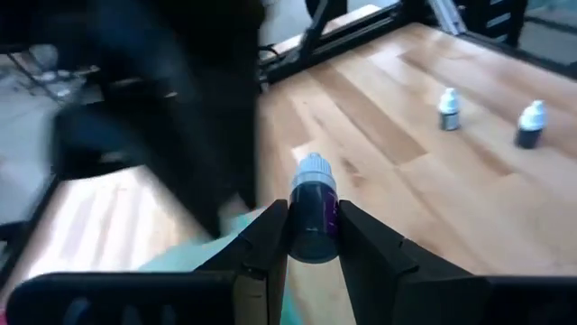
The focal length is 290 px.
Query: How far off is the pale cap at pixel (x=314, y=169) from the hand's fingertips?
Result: 18 mm
